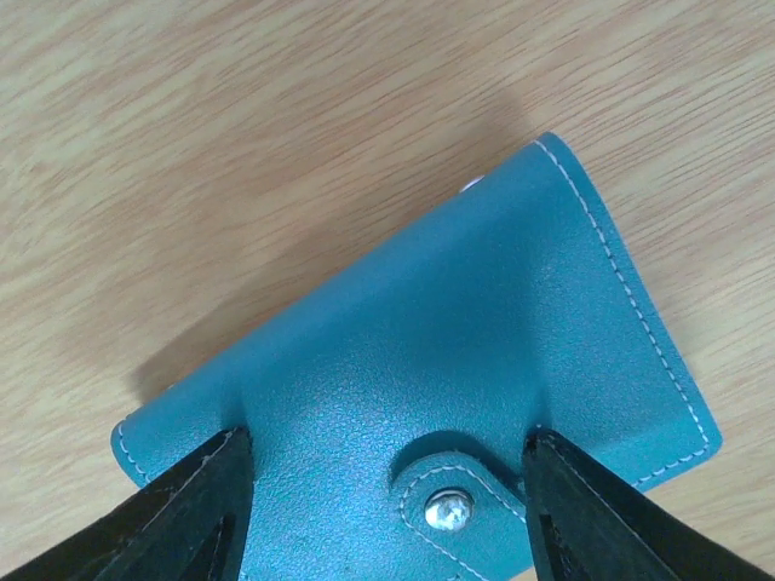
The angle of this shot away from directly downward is 20°.
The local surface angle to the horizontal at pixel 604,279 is 5°.
